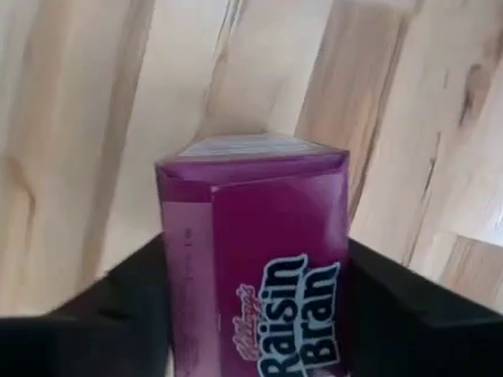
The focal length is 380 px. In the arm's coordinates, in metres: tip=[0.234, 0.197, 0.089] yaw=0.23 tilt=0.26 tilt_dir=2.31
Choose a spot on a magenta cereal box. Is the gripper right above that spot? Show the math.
Magenta cereal box: at (254, 259)
Where the gripper would land: (253, 244)
Gap right in the picture ~ 0.001 m
Gap up in the picture ~ 0.008 m (measured parallel to the ground, though from here the point appears below the landing spot)
Picture right, in the arm's axes = (cos(yaw), sin(yaw)) = (cos(0.23), sin(0.23)) = (0.974, 0.228)
Picture up, in the arm's axes = (-sin(yaw), cos(yaw)) = (-0.228, 0.974)
Move = gap right * picture right + gap up * picture up = 0.001 * (0.974, 0.228) + 0.008 * (-0.228, 0.974) = (-0.001, 0.008) m
Goal = tip + move = (0.234, 0.197) + (-0.001, 0.008) = (0.233, 0.205) m
Distance to move = sqrt((-0.001)**2 + 0.008**2) = 0.008 m
Lined up (within 0.02 m)? 0.008 < 0.02, so yes
